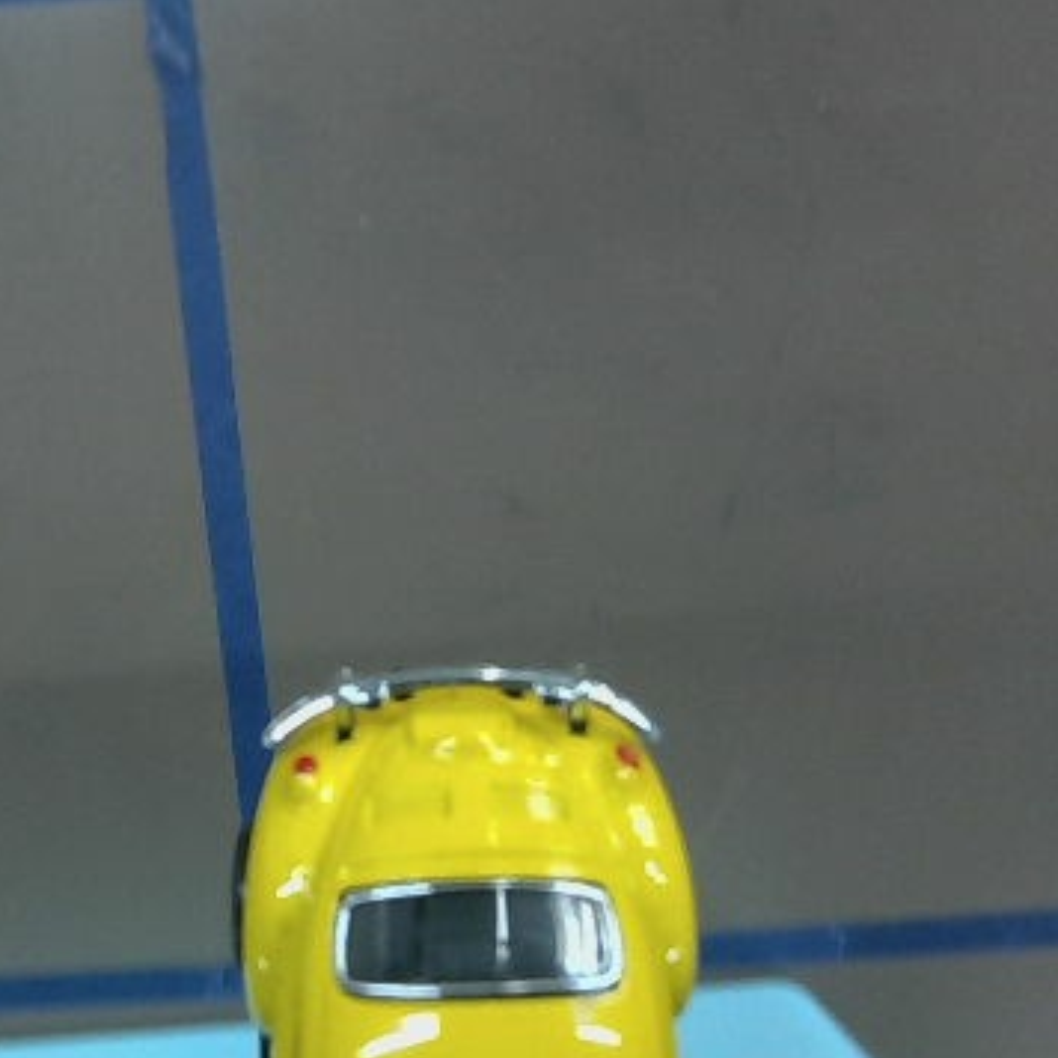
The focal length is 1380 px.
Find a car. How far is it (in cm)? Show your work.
Pixel: (468, 904)
Endpoints: (254, 1019), (673, 1019)
Span in the image = 673 − 254 = 419 px
Actual span ≈ 4.3 cm
Distance = focal length × actual span / span in the image = 1380 × 4.3 / 419 = 14.2 cm
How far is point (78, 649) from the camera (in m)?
0.328
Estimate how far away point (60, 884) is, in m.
0.341
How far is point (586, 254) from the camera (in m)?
0.302
